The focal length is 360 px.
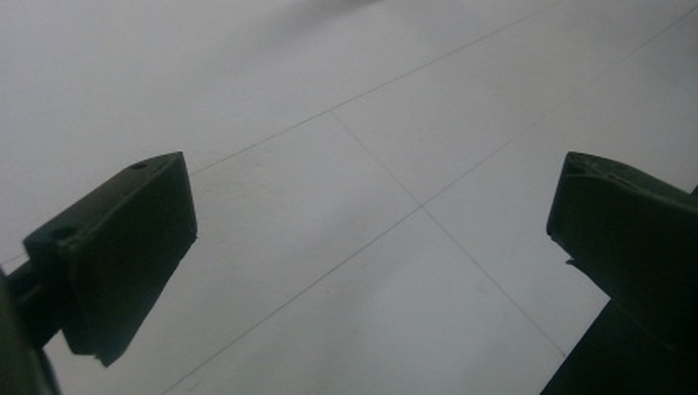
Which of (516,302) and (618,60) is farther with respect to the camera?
(618,60)

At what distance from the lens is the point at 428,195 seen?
0.730ft

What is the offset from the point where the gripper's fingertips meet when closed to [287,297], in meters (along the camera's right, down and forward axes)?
(-0.035, 0.053, 0.068)

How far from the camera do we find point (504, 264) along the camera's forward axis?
20.5 cm

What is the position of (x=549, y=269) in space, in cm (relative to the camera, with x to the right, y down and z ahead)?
(11.7, 4.2, 20.8)

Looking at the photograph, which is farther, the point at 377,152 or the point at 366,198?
the point at 377,152

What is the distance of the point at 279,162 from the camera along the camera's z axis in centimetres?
21.8

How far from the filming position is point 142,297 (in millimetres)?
67

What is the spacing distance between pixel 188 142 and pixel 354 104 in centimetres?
11.3

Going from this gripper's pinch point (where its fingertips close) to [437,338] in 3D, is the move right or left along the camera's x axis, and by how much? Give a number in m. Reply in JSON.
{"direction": "right", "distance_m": 0.039}

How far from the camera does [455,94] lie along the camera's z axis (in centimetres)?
27.6

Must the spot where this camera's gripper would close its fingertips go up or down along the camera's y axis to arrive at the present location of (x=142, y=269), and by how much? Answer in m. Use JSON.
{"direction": "down", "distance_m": 0.018}

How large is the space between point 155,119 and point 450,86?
21.2 centimetres

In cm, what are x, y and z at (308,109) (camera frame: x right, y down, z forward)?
(-2.8, -6.0, 24.5)

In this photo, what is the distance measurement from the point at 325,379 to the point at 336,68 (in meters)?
0.21

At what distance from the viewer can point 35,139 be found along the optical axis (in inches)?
7.84

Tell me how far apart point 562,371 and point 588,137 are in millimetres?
183

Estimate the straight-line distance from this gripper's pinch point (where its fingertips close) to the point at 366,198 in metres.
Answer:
0.11

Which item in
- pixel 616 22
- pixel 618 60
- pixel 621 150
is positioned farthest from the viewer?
pixel 616 22

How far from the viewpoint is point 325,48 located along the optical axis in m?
0.28

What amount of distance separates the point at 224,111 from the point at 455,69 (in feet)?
0.61

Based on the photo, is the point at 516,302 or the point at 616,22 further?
the point at 616,22

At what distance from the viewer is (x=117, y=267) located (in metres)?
0.06

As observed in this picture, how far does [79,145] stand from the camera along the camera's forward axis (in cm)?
20.2

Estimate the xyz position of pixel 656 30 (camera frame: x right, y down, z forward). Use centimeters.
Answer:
(32.7, -17.9, 37.9)

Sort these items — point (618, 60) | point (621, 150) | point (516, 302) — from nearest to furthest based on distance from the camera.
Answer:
point (516, 302) → point (621, 150) → point (618, 60)

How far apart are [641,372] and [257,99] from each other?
0.27 metres
